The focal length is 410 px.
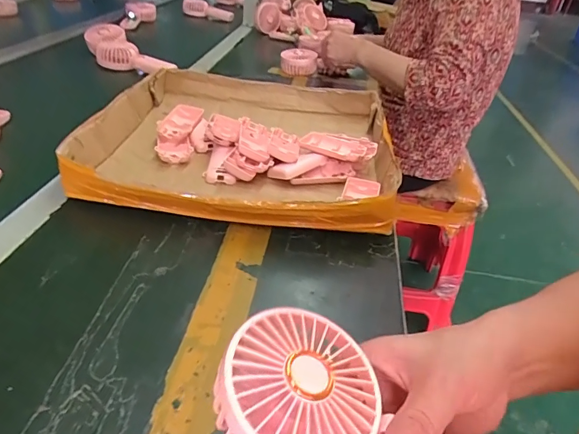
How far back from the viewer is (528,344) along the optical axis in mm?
267

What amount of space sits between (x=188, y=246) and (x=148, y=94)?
1.104ft

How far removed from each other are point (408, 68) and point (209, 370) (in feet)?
2.12

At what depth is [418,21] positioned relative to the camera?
30.77 inches

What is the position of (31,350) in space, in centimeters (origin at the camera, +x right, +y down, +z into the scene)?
(-20.8, 10.8, 33.0)

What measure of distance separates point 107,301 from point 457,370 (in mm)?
302

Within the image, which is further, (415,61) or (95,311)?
(415,61)

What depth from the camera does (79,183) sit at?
45.5 cm

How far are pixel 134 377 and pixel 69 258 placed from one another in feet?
0.55

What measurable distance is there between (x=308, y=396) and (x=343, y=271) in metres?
0.24

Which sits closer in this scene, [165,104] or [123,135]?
[123,135]

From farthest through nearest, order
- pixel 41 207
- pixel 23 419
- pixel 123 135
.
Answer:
1. pixel 123 135
2. pixel 41 207
3. pixel 23 419

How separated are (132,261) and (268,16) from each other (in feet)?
3.23

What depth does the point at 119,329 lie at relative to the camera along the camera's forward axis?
35.2 cm

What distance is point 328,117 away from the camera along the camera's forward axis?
71.8cm

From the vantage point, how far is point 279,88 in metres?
0.71

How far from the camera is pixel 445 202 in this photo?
0.99 m

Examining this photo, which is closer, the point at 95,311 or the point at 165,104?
the point at 95,311

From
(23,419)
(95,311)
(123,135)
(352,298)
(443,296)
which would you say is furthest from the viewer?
(443,296)

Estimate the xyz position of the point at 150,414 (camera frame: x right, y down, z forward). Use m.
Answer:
(-0.102, 0.145, 0.299)

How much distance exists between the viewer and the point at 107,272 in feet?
1.34

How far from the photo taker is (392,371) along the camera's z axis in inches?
9.53

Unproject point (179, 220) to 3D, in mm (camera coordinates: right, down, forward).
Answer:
(-128, 4, 475)
